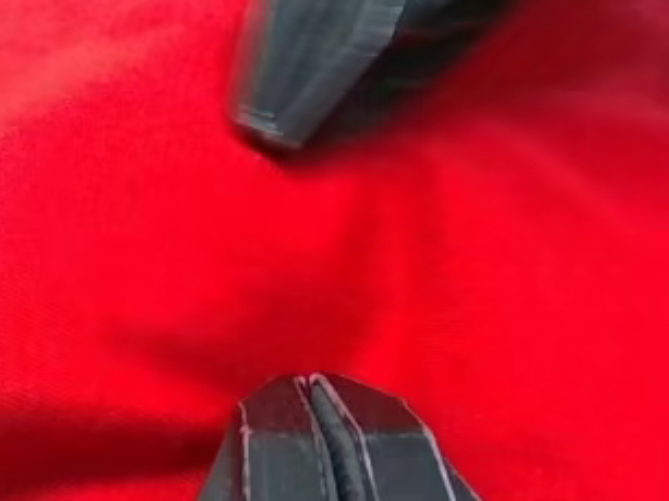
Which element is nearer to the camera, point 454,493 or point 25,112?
point 454,493

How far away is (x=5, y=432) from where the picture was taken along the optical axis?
82 millimetres

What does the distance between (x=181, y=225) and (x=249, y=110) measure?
0.66 inches

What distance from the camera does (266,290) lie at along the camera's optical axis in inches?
3.96

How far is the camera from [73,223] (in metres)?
0.095

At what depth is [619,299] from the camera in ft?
0.364

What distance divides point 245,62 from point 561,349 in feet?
0.167

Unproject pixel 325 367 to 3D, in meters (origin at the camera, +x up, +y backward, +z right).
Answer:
(-0.013, -0.099, -0.001)

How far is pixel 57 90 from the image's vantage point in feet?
0.339

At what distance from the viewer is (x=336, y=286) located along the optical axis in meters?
0.105

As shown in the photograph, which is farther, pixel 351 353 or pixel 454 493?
pixel 351 353

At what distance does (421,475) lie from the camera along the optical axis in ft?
0.235

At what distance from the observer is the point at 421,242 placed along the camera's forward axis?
112mm

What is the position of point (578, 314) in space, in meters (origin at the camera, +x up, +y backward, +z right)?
(-0.008, -0.109, 0.029)

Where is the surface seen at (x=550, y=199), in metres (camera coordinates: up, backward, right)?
(0.007, -0.121, 0.028)

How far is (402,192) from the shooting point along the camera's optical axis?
116 mm

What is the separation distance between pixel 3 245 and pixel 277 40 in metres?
0.039

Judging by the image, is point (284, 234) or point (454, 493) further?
point (284, 234)

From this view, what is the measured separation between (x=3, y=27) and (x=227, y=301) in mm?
55

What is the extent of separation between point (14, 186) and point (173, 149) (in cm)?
2.0
